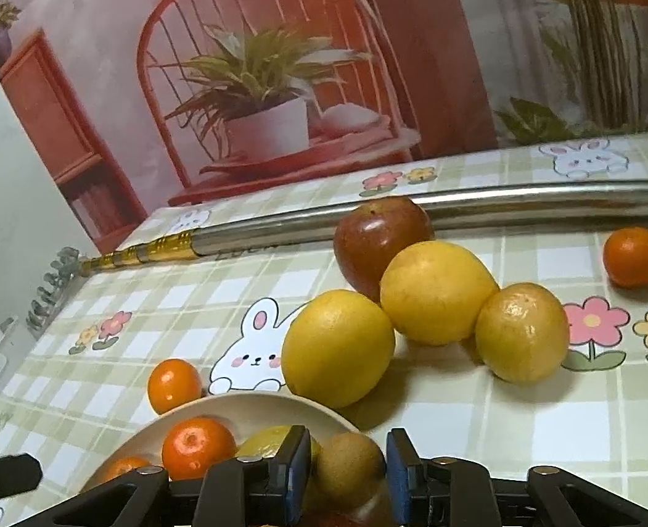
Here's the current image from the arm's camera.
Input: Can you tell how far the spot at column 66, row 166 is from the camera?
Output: Approximately 83.7 cm
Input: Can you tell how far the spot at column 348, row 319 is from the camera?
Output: Approximately 22.0 cm
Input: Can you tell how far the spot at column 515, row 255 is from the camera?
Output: Approximately 28.8 cm
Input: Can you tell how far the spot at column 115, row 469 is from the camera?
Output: Approximately 21.3 cm
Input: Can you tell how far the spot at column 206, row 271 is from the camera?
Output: Approximately 43.6 cm
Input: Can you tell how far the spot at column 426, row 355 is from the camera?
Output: Approximately 24.6 cm
